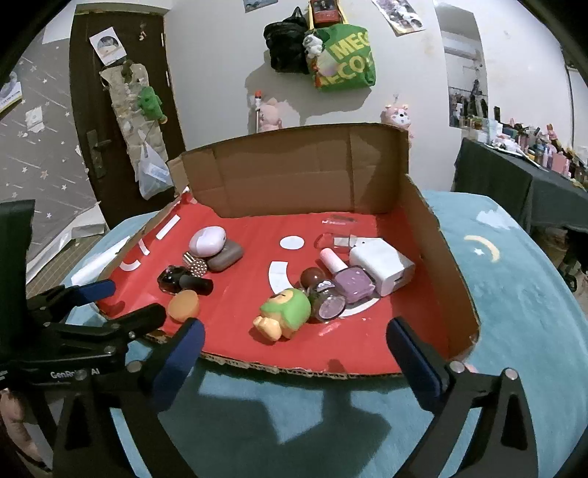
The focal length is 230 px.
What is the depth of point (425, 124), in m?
0.960
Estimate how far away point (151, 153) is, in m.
0.964
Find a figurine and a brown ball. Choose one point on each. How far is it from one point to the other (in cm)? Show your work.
Figurine: at (284, 312), depth: about 16.6 cm
Brown ball: at (311, 276), depth: about 20.9 cm
Offset across the image: about 3.3 cm
Depth offset = 20.9 - 16.6 = 4.3 cm
Total distance = sqrt(offset across the image^2 + depth offset^2) = sqrt(3.3^2 + 4.3^2) = 5.4 cm
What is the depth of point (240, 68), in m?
0.964
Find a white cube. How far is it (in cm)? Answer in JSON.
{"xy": [388, 267], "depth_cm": 19.9}
